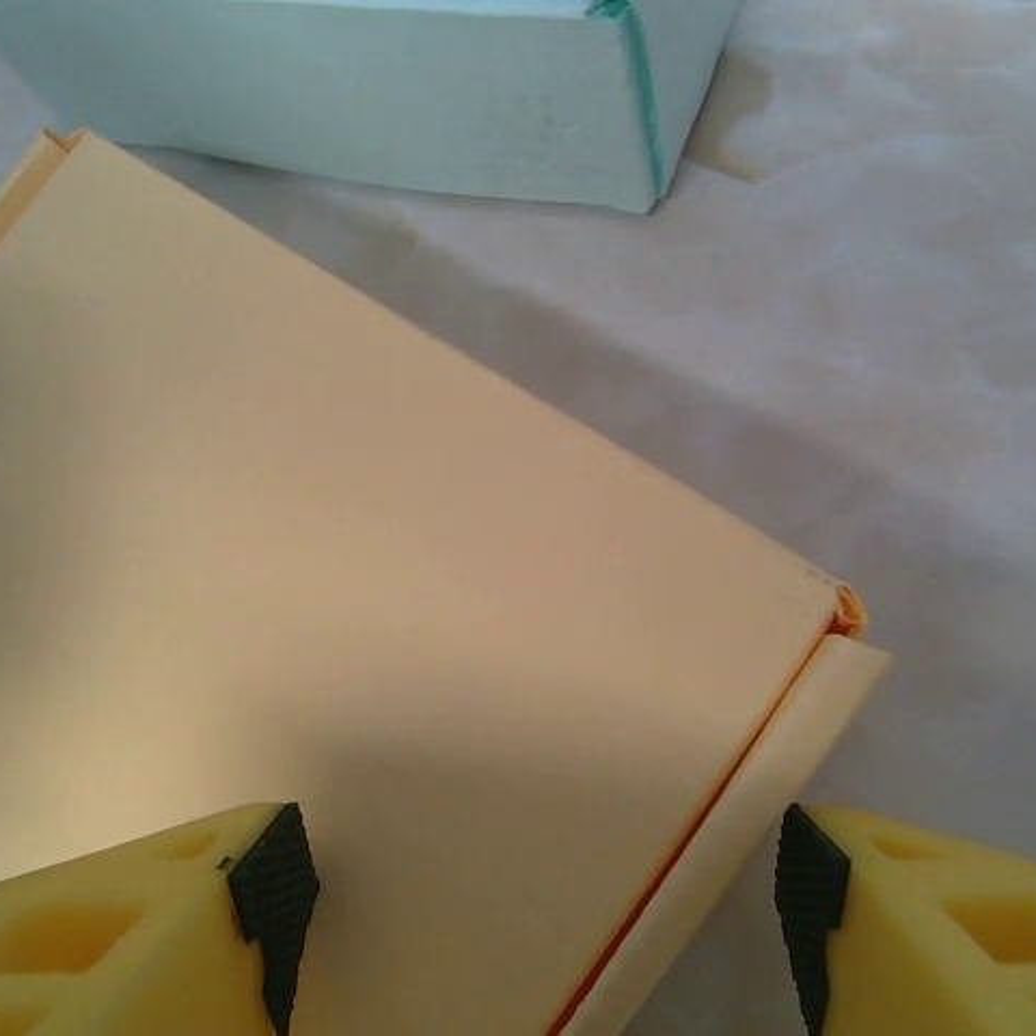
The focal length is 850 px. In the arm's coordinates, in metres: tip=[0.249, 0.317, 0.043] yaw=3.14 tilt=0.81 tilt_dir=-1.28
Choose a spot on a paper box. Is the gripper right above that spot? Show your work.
Paper box: at (499, 98)
Spot straight below the gripper: (545, 847)
Error right in the picture ≈ -0.009 m
Error up in the picture ≈ 0.113 m
Picture right, in the arm's axes = (cos(yaw), sin(yaw)) = (cos(3.14), sin(3.14)) = (-1.000, 0.002)
Picture up, in the arm's axes = (-sin(yaw), cos(yaw)) = (-0.002, -1.000)
Move = error right × picture right + error up × picture up = -0.009 × (-1.000, 0.002) + 0.113 × (-0.002, -1.000) = (0.009, -0.113) m
Target = tip + move = (0.249, 0.317) + (0.009, -0.113) = (0.258, 0.204) m
Distance to move = √(0.009² + (-0.113)²) = 0.113 m
Lined up (within 0.02 m)? 0.113 ≥ 0.02, so no
